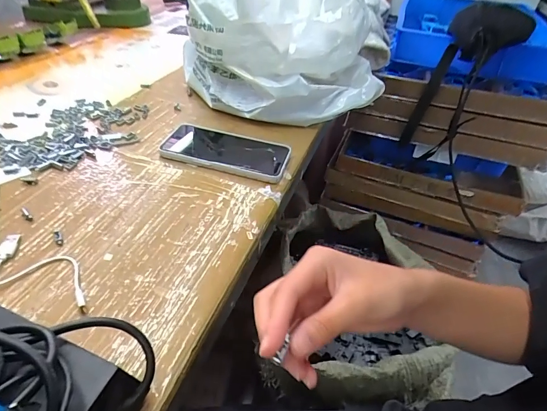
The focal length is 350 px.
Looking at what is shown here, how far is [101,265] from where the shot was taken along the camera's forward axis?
321mm

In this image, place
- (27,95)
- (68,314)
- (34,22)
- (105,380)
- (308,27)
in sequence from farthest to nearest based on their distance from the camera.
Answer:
(34,22) > (27,95) > (308,27) > (68,314) > (105,380)

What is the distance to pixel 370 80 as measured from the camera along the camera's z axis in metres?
0.59

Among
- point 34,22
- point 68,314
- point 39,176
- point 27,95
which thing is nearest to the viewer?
point 68,314

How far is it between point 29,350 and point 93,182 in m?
0.27

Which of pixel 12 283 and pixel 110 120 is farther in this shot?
pixel 110 120

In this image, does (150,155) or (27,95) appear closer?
(150,155)

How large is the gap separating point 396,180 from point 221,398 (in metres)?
0.74

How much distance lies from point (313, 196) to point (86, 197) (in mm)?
870

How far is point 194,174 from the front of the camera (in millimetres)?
436

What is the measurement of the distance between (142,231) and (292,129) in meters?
0.29

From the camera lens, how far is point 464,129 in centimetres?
80.7

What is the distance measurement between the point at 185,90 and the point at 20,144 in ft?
0.94

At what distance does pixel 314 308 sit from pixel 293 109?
0.35 m

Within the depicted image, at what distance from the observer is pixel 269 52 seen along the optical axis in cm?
49.7

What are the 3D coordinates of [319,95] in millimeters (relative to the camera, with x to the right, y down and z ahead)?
(69, -166, 540)

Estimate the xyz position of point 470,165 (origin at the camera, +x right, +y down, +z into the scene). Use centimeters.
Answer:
(50.7, -10.3, 94.6)

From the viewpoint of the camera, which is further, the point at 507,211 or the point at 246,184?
the point at 507,211

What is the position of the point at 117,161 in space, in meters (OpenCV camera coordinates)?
(-0.201, -0.057, 0.441)

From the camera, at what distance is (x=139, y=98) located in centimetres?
57.7

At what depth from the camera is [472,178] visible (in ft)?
3.18

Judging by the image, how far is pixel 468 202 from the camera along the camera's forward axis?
926mm

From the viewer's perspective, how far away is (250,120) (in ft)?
1.78
